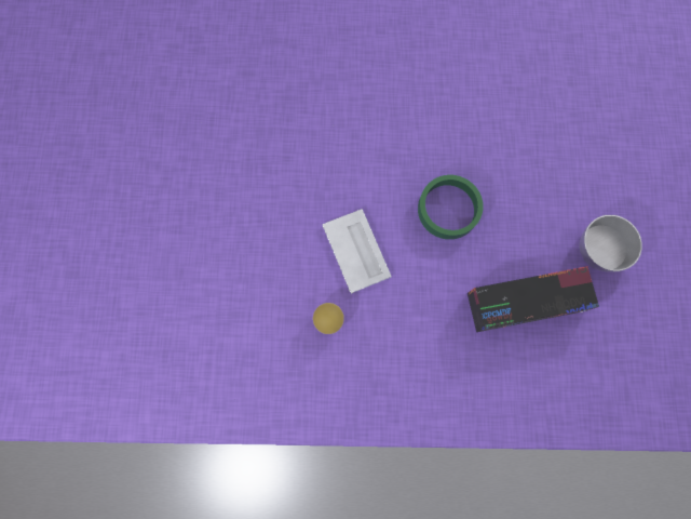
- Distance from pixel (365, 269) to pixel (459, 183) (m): 0.187
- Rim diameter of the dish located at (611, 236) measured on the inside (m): 0.078
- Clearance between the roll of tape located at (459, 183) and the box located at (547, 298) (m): 0.081
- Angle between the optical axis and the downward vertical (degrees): 13
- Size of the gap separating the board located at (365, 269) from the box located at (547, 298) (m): 0.110
